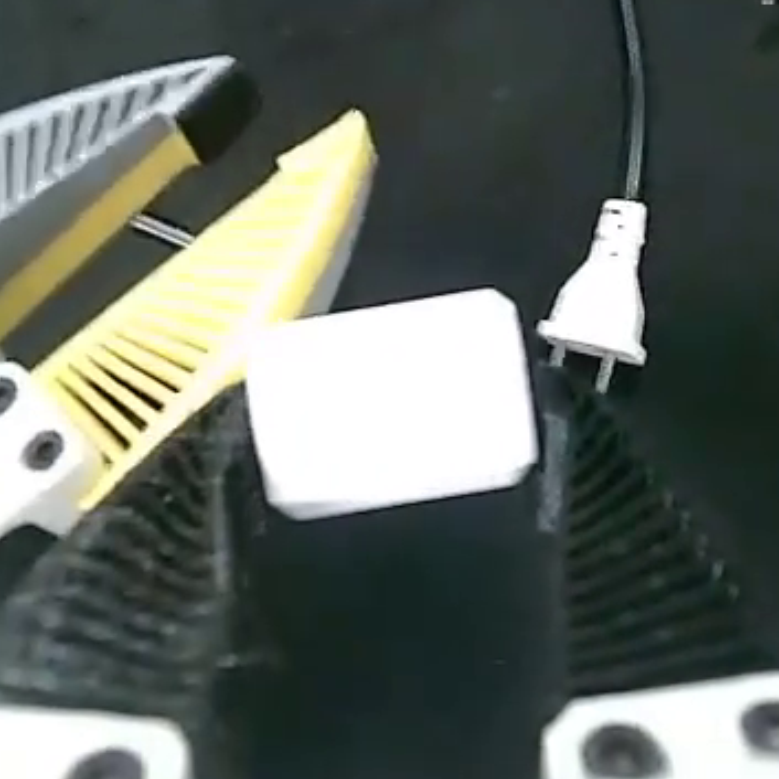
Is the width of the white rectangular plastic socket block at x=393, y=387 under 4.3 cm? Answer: Yep
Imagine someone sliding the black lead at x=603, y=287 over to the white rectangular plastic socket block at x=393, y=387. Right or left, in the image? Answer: left
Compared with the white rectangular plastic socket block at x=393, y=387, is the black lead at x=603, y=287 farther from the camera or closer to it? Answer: farther
